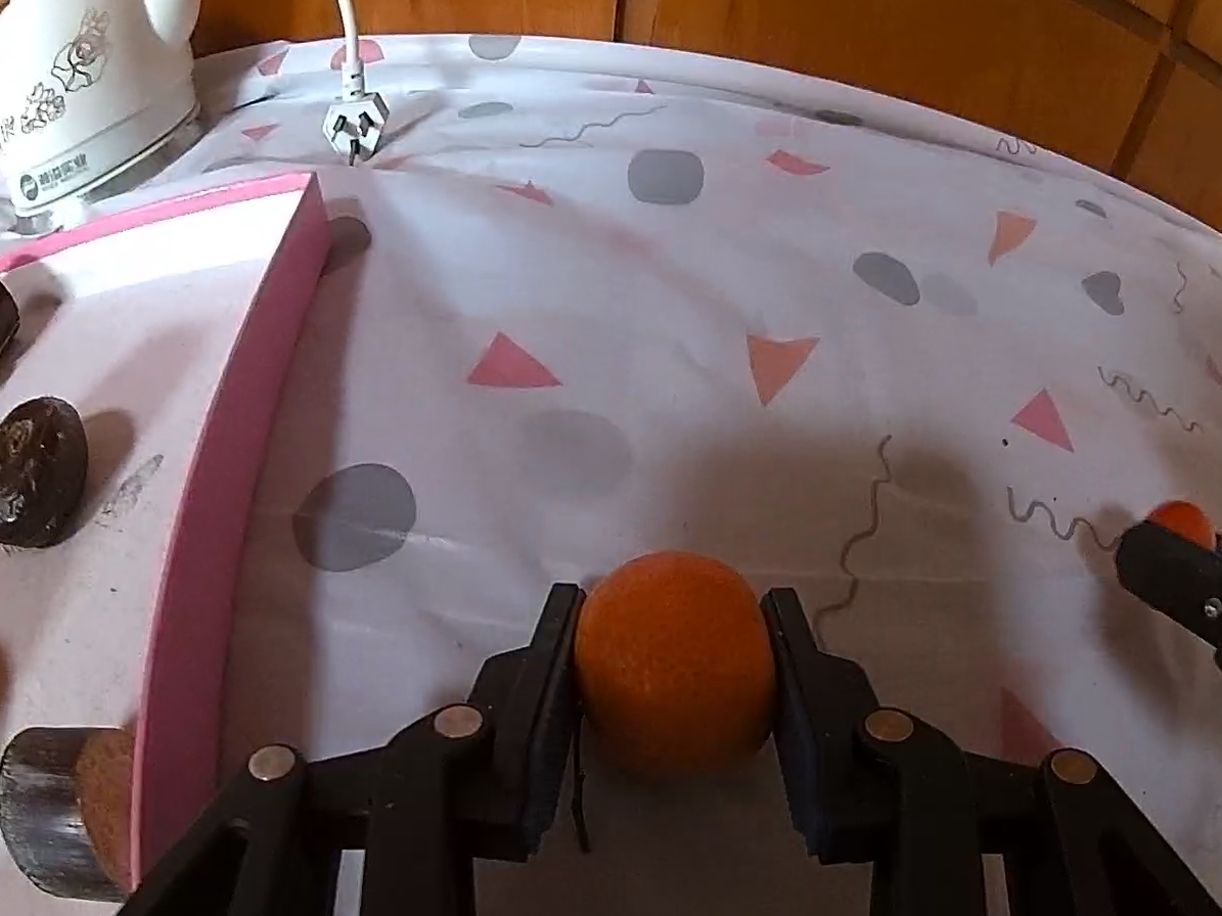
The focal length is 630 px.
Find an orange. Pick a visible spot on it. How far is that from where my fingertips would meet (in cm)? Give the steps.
Where the fingertips would meet: pixel (667, 601), depth ~ 13.1 cm
Orange: pixel (672, 650), depth ~ 9.0 cm
Ahead = object depth - fingertip depth = 9.0 - 13.1 = -4.1 cm
Right of the fingertips ~ 0.1 cm
Down from the fingertips ~ -0.3 cm
Total distance = sqrt(ahead**2 + right**2 + down**2) = sqrt((-4.1)**2 + 0.1**2 + (-0.3)**2) = 4.1 cm
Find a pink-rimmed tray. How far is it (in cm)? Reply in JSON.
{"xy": [161, 318], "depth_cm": 16.5}
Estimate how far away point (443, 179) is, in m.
0.22
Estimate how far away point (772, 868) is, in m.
0.10
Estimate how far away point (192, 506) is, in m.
0.09
